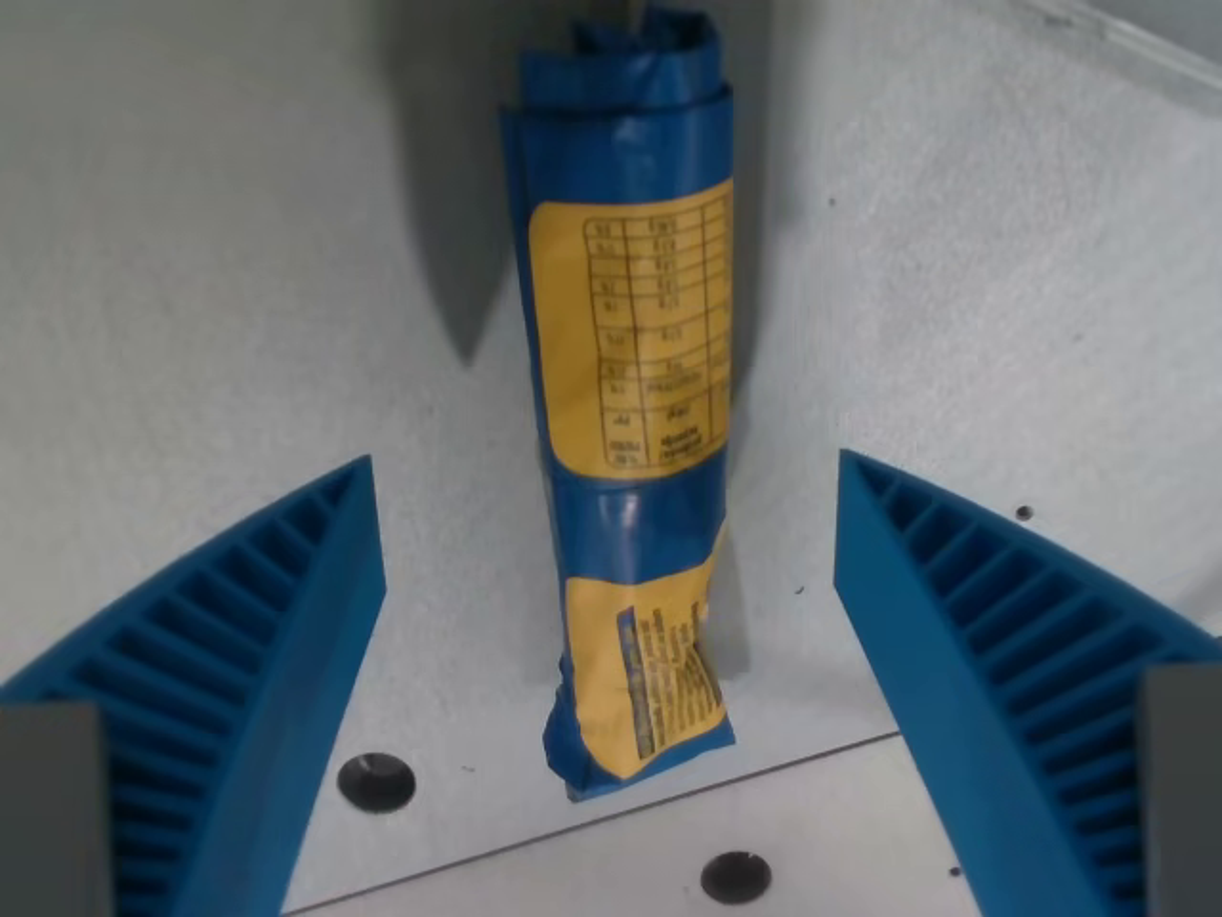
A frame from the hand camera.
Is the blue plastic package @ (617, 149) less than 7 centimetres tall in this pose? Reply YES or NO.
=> YES
